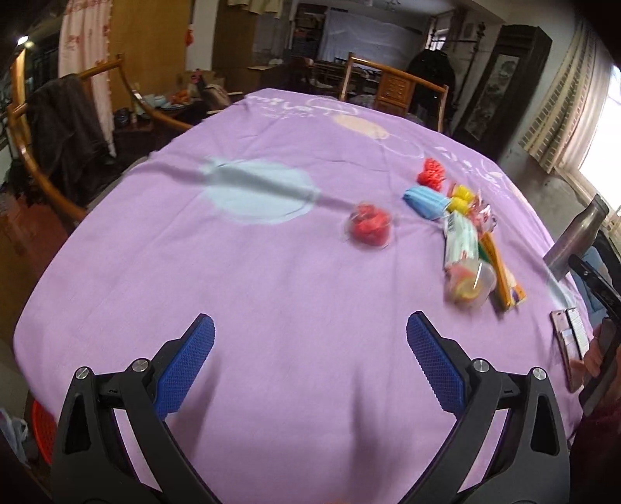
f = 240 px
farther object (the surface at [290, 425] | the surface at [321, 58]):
The surface at [321, 58]
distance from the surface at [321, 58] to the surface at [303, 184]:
197.6 inches
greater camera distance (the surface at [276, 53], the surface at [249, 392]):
The surface at [276, 53]
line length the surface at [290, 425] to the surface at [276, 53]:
127.8 inches
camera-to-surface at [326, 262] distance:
9.0 inches
